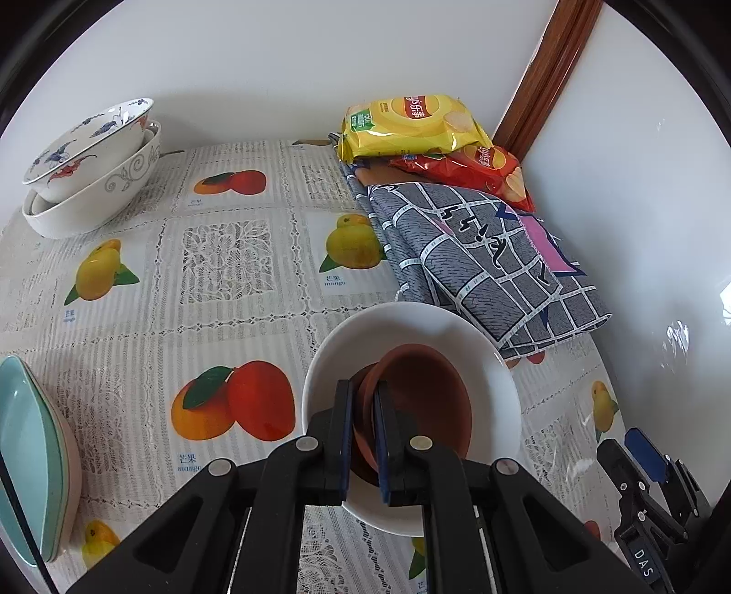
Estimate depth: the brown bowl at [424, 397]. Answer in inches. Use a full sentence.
The distance from the camera to the brown bowl at [424, 397] is 5.6 inches.
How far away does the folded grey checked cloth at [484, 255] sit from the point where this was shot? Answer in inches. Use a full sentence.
The camera's distance to the folded grey checked cloth at [484, 255] comes out to 9.6 inches.
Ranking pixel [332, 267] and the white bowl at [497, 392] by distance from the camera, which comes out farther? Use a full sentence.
Depth comparison of pixel [332, 267] and the white bowl at [497, 392]: the farther is pixel [332, 267].
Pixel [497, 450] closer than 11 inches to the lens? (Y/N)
Y
